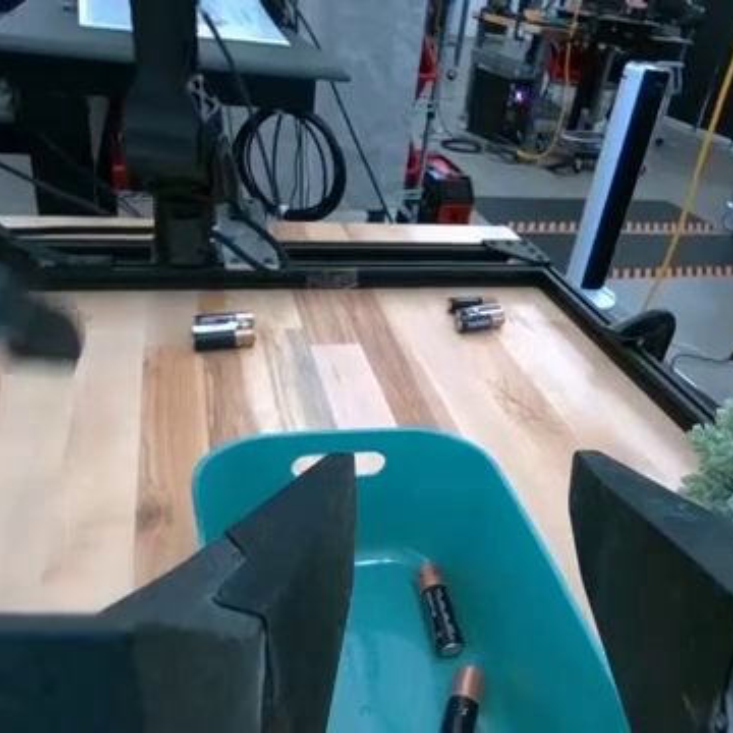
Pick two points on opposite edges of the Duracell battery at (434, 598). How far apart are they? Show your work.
True size: about 4.9 cm
Endpoints: (424, 565), (453, 656)
Size in pixels = sqrt((453 - 424)^2 + (656 - 565)^2) = 96 px
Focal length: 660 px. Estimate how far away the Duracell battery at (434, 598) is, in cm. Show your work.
Depth = focal length * true size / size in pixels = 660 * 4.9 / 96 = 33.7 cm
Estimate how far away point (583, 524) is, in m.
0.096
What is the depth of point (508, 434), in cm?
48.5
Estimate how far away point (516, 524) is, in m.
0.301
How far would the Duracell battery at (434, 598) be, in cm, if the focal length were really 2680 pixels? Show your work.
Depth = focal length * true size / size in pixels = 2680 * 4.9 / 96 = 136.8 cm
